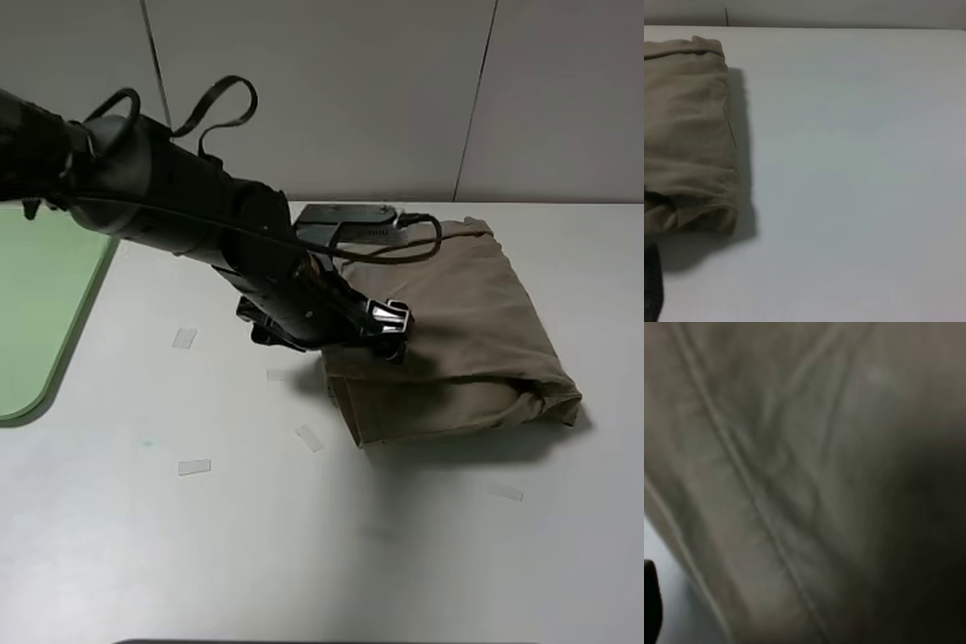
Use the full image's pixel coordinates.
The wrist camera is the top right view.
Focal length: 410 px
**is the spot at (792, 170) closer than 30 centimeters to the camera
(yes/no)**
No

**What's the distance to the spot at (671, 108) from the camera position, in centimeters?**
46.0

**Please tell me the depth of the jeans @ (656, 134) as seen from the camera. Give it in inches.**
16.8

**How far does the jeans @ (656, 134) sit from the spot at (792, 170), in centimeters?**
15.5

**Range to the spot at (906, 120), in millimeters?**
550

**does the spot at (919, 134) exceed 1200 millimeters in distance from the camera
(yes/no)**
No

